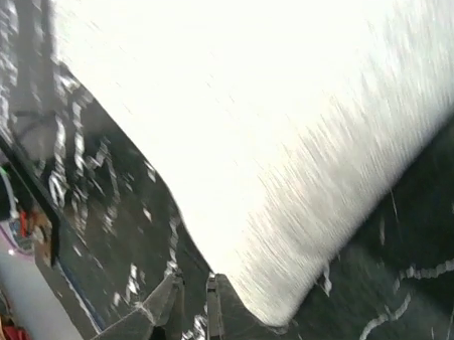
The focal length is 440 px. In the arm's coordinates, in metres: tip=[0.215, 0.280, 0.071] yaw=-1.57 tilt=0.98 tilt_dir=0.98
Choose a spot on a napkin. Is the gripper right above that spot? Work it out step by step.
Napkin: at (272, 116)
Spot straight below the gripper: (297, 240)
Offset right in the picture: about -0.020 m
Offset up in the picture: about 0.049 m
Picture right, in the arm's axes = (cos(yaw), sin(yaw)) = (cos(-1.57), sin(-1.57)) = (0.001, -1.000)
Picture up, in the arm's axes = (-sin(yaw), cos(yaw)) = (1.000, 0.001)
Move = offset right * picture right + offset up * picture up = -0.020 * (0.001, -1.000) + 0.049 * (1.000, 0.001) = (0.049, 0.020) m
Target = tip + move = (0.215, 0.280) + (0.049, 0.020) = (0.264, 0.300) m
Distance to move = sqrt(0.049^2 + 0.020^2) = 0.053 m
Lined up (within 0.02 m)? 0.053 >= 0.02, so no
